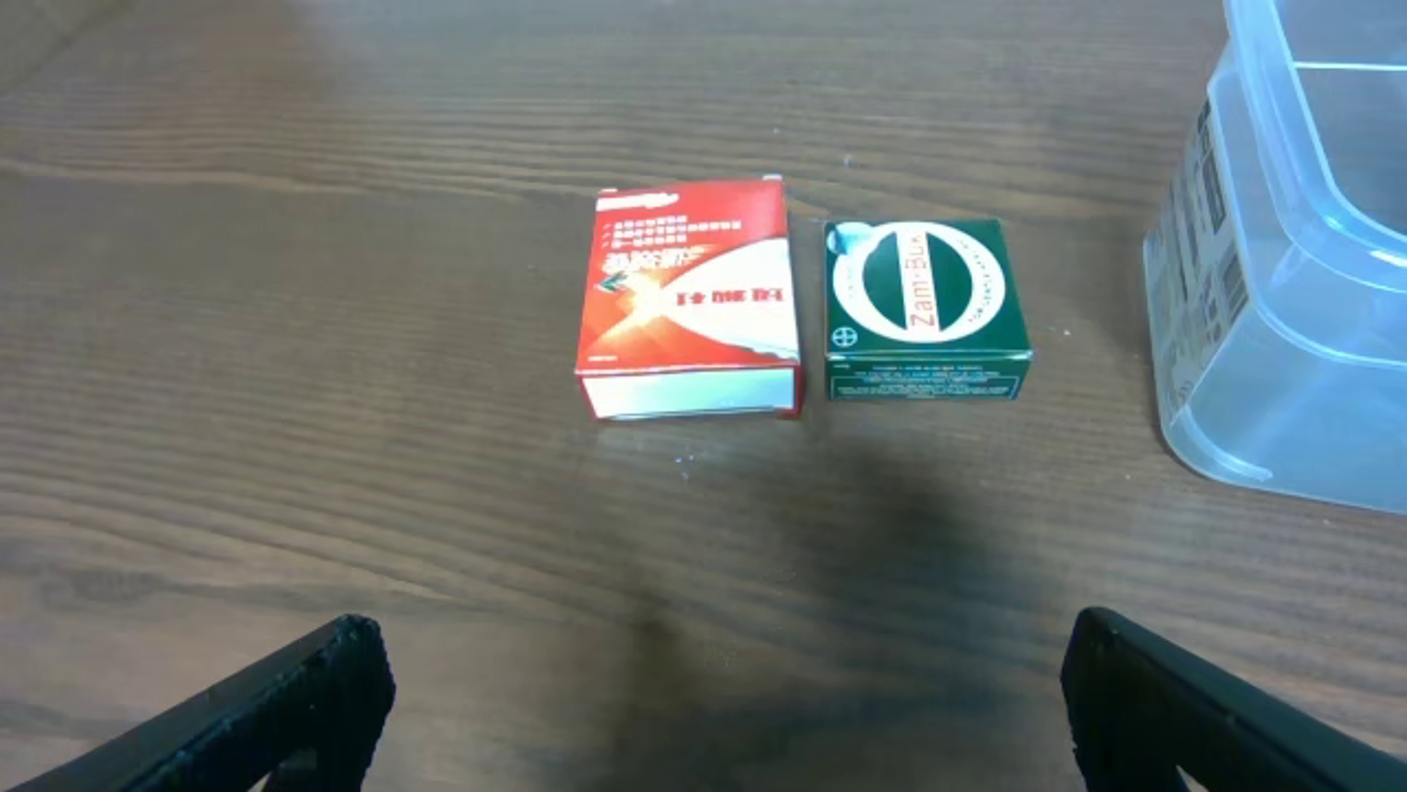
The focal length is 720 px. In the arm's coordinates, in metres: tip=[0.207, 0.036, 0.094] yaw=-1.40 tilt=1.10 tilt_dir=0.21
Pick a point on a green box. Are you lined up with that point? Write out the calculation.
Green box: pixel (926, 326)
Spot straight below the gripper: (738, 779)
Offset right in the picture ~ 0.063 m
Offset up in the picture ~ 0.124 m
Picture right, in the arm's axes = (cos(yaw), sin(yaw)) = (cos(-1.40), sin(-1.40)) = (0.170, -0.985)
Picture up, in the arm's axes = (-sin(yaw), cos(yaw)) = (0.985, 0.170)
Move = offset right * picture right + offset up * picture up = 0.063 * (0.170, -0.985) + 0.124 * (0.985, 0.170) = (0.133, -0.041) m
Target = tip + move = (0.207, 0.036) + (0.133, -0.041) = (0.340, -0.005) m
Distance to move = sqrt(0.133**2 + (-0.041)**2) = 0.139 m
Lined up (within 0.02 m)? 0.139 >= 0.02, so no
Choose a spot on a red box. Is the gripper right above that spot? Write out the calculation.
Red box: pixel (691, 350)
Spot straight below the gripper: (738, 779)
Offset right in the picture ~ -0.011 m
Offset up in the picture ~ 0.118 m
Picture right, in the arm's axes = (cos(yaw), sin(yaw)) = (cos(-1.40), sin(-1.40)) = (0.170, -0.985)
Picture up, in the arm's axes = (-sin(yaw), cos(yaw)) = (0.985, 0.170)
Move = offset right * picture right + offset up * picture up = -0.011 * (0.170, -0.985) + 0.118 * (0.985, 0.170) = (0.114, 0.031) m
Target = tip + move = (0.207, 0.036) + (0.114, 0.031) = (0.321, 0.067) m
Distance to move = sqrt(0.114**2 + 0.031**2) = 0.118 m
Lined up (within 0.02 m)? 0.118 >= 0.02, so no
